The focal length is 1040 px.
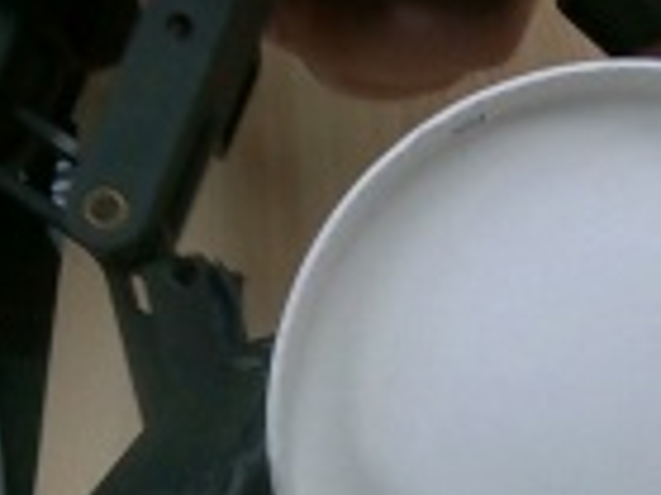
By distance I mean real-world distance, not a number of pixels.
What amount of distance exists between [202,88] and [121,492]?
0.233 ft

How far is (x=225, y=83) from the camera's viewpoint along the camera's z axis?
14.1cm

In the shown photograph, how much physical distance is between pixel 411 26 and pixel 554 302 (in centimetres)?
11.5

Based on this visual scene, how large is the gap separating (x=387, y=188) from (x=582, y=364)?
0.066 feet

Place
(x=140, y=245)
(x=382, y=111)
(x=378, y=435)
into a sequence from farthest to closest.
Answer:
(x=382, y=111)
(x=140, y=245)
(x=378, y=435)

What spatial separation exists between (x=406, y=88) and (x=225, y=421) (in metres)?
0.120

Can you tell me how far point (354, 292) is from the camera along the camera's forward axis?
0.080 m

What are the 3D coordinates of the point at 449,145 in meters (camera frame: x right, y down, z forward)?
(0.009, -0.008, 0.080)

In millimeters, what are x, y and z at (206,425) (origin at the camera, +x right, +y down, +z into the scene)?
(-9, 14, 83)

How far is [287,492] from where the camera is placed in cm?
7.5

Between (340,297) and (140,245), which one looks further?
(140,245)

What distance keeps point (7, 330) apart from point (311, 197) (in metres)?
0.160

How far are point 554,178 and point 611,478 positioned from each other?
0.076 ft

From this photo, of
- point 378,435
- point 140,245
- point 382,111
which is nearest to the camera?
point 378,435

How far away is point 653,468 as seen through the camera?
0.072m

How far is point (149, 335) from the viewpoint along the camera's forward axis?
13.4cm

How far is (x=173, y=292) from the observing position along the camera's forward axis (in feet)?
0.432

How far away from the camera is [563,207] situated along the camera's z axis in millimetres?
78

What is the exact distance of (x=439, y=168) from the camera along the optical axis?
3.15 inches

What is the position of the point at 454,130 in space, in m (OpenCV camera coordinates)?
(0.010, -0.009, 0.080)

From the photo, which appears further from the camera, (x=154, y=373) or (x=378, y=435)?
(x=154, y=373)

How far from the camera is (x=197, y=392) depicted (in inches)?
3.49
